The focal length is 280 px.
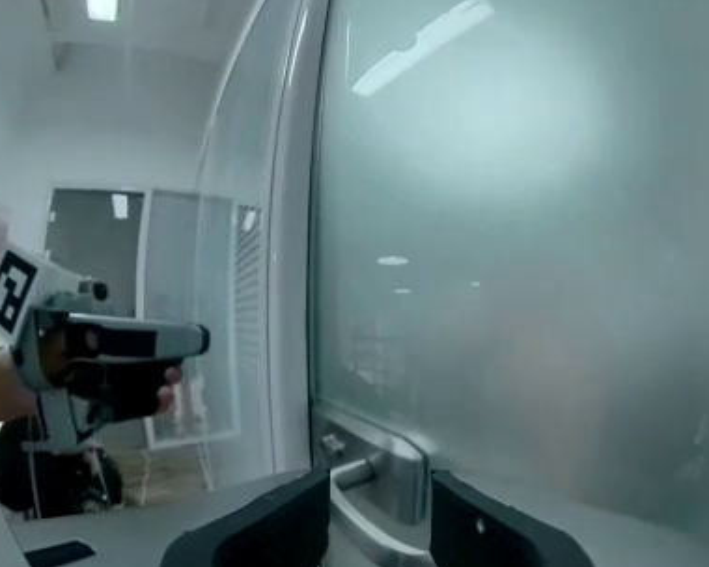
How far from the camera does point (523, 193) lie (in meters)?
0.150

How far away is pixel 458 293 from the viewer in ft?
0.591

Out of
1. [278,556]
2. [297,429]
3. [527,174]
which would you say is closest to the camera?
[278,556]

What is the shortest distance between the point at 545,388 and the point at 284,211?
0.970 feet

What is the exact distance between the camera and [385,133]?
0.259 metres

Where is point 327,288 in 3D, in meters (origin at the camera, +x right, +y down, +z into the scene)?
(-0.030, 0.005, 0.309)

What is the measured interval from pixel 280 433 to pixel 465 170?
30.6 centimetres

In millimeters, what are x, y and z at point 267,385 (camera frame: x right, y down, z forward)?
(-100, 113, 298)

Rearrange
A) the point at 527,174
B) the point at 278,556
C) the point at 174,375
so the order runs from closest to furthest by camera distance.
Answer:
the point at 278,556 → the point at 527,174 → the point at 174,375

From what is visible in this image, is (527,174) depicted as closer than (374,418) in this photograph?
Yes

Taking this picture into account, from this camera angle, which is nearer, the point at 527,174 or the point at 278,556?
the point at 278,556

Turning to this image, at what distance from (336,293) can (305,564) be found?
0.800 feet

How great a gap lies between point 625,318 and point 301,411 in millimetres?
296

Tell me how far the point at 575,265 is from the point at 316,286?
25.3cm

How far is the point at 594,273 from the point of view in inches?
4.51

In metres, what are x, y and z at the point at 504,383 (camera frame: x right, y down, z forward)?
(0.088, 0.056, 0.145)

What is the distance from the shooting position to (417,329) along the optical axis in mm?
204

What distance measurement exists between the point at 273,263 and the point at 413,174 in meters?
0.173

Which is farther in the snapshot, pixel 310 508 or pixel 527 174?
pixel 527 174

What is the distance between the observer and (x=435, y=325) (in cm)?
19.1

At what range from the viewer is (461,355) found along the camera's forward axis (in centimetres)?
17.1

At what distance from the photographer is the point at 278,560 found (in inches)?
2.20

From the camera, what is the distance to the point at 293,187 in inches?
12.67
